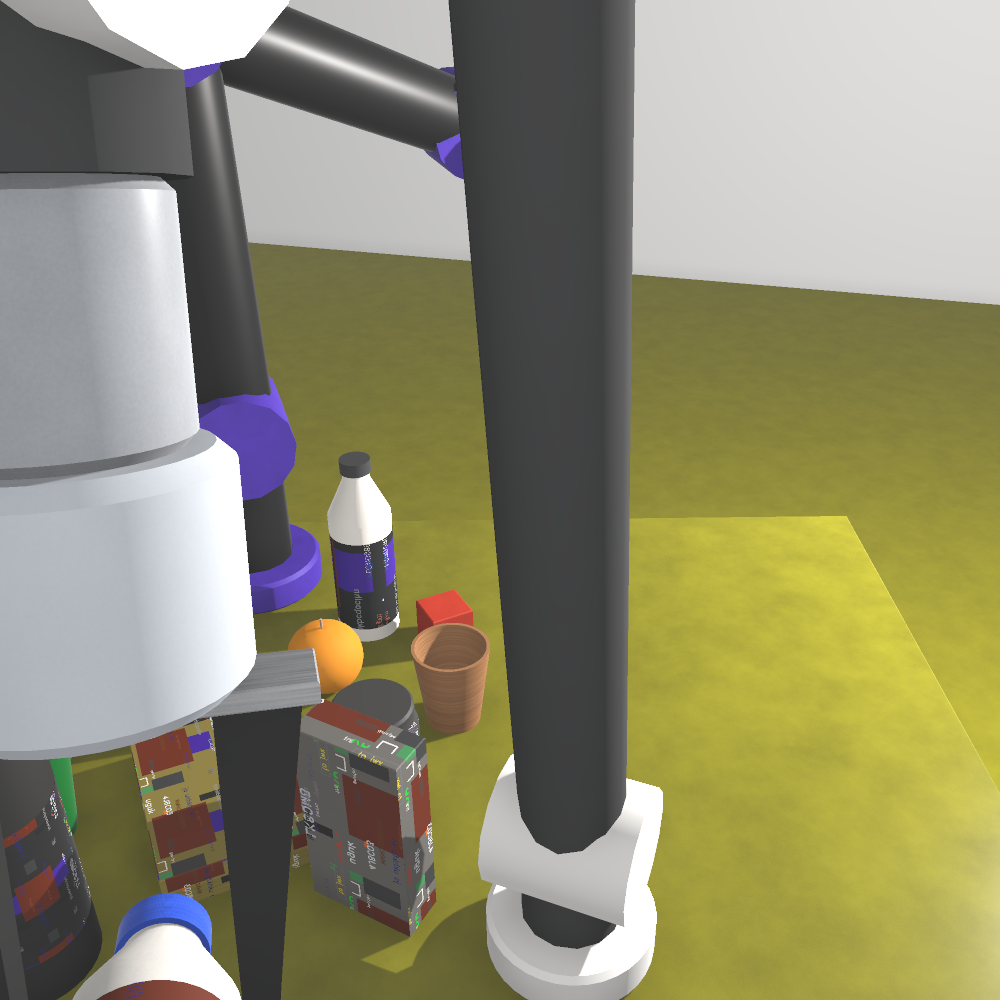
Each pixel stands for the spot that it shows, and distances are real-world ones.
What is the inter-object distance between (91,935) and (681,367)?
2761 mm

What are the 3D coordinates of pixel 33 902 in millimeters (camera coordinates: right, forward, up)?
(-302, 683, -261)

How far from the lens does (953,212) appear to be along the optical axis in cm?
362.2

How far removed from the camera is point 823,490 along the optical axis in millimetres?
2590

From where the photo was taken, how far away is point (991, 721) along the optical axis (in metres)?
1.865

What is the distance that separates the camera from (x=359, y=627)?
41.83 inches

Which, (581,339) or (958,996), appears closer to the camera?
(581,339)

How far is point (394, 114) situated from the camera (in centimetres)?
105.8

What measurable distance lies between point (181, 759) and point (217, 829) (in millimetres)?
90

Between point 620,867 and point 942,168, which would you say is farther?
point 942,168

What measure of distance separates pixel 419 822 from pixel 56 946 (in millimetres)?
255

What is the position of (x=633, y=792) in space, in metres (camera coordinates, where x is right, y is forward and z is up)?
(0.087, 0.684, -0.190)

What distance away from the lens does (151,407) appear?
22.3 centimetres

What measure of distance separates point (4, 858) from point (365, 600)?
2.549ft

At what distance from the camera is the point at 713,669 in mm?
1025

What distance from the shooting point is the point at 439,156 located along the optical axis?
3.728 ft
